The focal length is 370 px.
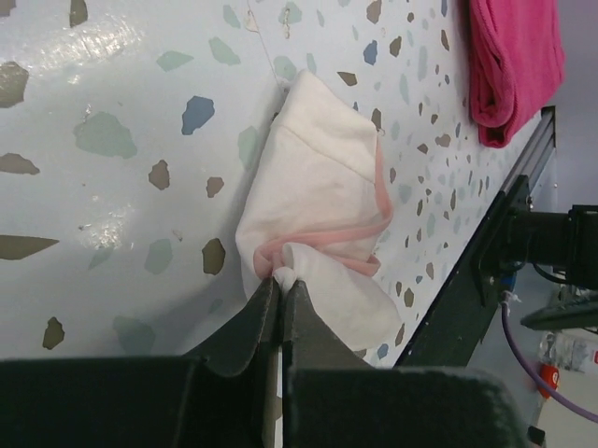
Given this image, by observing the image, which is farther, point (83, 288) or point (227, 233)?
point (227, 233)

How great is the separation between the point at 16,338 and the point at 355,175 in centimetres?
15.9

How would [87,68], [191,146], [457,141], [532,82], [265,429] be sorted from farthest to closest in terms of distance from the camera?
[532,82]
[457,141]
[191,146]
[87,68]
[265,429]

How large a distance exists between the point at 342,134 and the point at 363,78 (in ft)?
0.193

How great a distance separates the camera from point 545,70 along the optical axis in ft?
1.456

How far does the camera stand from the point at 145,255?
0.455 ft

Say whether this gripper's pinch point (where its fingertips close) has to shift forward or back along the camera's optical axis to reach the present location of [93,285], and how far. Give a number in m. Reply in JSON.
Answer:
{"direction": "back", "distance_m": 0.022}

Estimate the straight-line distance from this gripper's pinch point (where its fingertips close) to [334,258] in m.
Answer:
0.040

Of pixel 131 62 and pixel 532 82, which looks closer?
pixel 131 62

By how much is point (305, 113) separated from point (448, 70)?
0.666 feet

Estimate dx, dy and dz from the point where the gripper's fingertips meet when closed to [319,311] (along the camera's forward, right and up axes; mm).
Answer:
(9, 14, -12)

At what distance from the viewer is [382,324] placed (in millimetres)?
178

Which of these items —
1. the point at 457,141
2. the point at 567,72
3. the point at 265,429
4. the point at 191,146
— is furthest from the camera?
the point at 567,72

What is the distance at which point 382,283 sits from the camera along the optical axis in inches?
10.50

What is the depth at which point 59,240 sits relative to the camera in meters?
0.118

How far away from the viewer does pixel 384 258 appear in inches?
10.41

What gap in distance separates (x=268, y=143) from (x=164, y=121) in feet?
0.157

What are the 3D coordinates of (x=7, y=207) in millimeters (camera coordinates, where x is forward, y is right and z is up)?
(107, -89, 6)

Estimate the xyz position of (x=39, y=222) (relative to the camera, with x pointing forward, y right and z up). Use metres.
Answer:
(0.113, -0.084, 0.001)

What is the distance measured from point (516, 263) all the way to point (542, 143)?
0.824 feet

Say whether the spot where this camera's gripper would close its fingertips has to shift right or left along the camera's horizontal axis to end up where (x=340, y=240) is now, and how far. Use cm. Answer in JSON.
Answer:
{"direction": "right", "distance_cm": 2.6}

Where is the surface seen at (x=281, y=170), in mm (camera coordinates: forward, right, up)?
(170, -11, 26)

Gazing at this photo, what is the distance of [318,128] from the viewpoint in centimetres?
18.2

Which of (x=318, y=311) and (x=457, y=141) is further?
(x=457, y=141)

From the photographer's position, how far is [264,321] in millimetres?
98

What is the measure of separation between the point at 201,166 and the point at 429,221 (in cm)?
22.0

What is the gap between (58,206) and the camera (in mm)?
117
